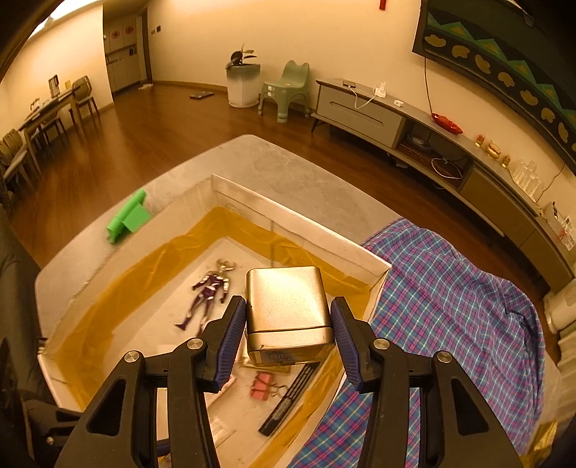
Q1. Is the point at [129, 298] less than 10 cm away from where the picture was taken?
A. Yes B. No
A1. B

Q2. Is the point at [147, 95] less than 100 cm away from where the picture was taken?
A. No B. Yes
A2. A

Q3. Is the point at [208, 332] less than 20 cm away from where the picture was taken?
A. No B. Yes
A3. B

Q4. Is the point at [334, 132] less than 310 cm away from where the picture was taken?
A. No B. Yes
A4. B

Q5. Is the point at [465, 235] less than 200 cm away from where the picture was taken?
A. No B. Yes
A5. B

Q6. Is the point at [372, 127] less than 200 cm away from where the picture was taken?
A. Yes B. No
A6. A

